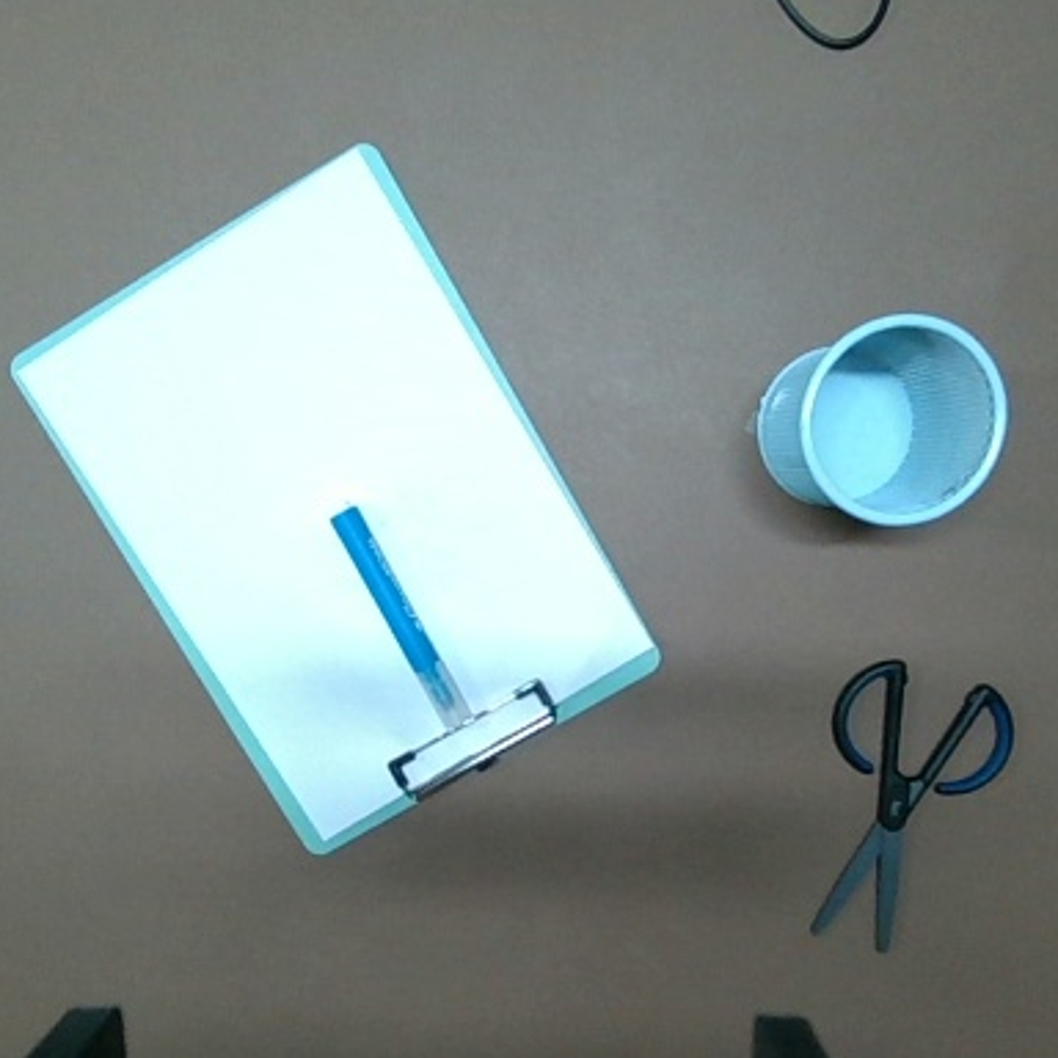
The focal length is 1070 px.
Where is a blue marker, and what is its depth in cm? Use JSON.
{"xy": [362, 546], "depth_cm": 55.0}
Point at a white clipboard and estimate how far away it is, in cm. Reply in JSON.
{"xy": [296, 373], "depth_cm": 55.1}
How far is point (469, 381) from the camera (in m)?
0.55
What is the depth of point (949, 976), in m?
0.60
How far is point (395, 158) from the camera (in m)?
0.54
